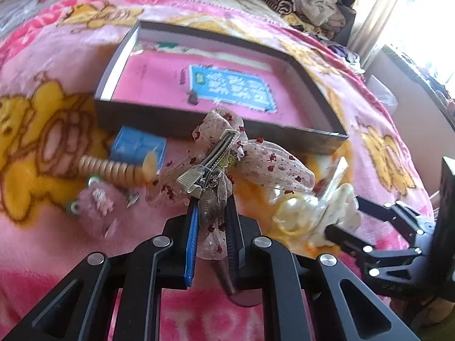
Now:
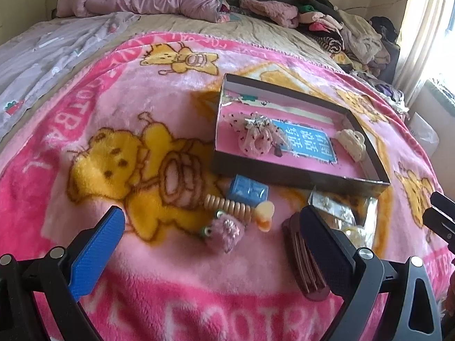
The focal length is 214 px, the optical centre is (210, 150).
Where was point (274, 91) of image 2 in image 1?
[198, 36]
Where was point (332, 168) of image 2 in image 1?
[268, 117]
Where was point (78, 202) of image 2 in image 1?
out of view
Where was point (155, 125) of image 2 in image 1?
[48, 83]
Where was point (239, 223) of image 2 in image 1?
[118, 193]
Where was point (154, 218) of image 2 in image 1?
[27, 192]
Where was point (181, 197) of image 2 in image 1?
[59, 163]
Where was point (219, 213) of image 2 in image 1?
[91, 181]
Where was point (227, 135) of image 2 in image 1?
[130, 85]
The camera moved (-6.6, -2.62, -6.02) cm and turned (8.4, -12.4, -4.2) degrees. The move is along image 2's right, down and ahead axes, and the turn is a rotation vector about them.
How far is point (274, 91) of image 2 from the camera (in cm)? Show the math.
In image 1: (198, 36)
Lens distortion: too large to triangulate
Depth ≈ 42.1 cm
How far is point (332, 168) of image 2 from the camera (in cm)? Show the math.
In image 1: (268, 117)
Lens distortion: too large to triangulate
Depth ≈ 31.4 cm
